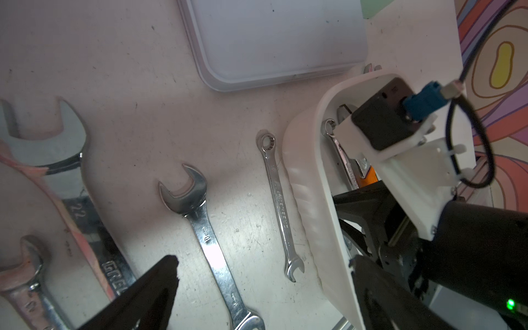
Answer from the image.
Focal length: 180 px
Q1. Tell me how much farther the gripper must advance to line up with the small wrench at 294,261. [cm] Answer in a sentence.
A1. Along the gripper's pointing direction, the small wrench at 294,261 lies ahead of the fingertips by 6.9 cm.

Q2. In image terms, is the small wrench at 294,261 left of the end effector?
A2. No

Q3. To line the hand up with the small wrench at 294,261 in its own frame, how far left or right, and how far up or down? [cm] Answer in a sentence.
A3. To center the small wrench at 294,261 on the tool axis, the gripper moves 3.2 cm to the right and 9.0 cm down.

